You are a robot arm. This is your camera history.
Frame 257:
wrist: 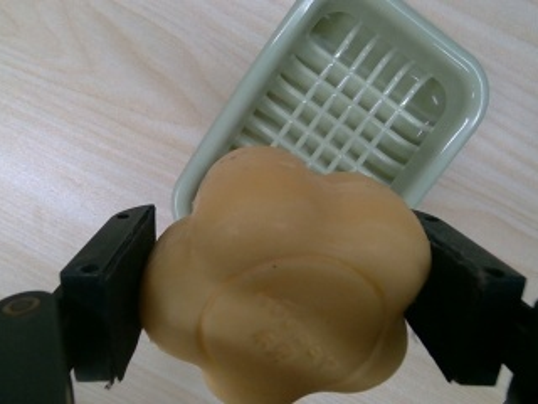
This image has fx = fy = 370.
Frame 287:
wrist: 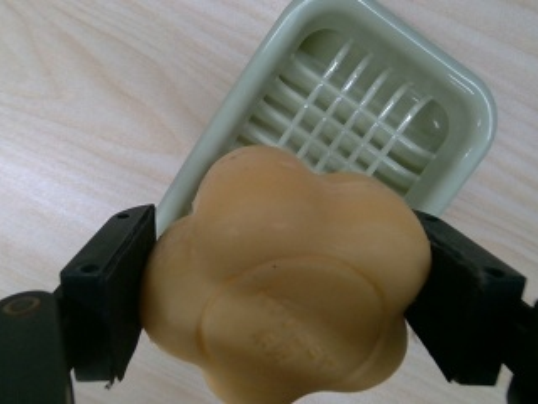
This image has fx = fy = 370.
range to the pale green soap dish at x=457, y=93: 128 millimetres.
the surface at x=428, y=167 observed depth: 144 millimetres.
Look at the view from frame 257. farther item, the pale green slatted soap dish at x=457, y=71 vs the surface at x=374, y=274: The pale green slatted soap dish at x=457, y=71.
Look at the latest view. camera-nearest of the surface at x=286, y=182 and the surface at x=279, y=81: The surface at x=286, y=182.
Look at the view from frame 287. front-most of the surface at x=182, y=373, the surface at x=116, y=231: The surface at x=116, y=231.
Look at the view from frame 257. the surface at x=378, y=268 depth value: 72 millimetres.
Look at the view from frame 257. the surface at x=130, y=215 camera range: 88 millimetres.
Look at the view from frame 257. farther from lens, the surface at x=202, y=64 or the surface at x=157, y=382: The surface at x=157, y=382.
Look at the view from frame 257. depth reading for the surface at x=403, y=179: 162 millimetres.
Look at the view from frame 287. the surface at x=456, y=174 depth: 134 millimetres.
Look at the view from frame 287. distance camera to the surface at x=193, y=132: 156 millimetres.
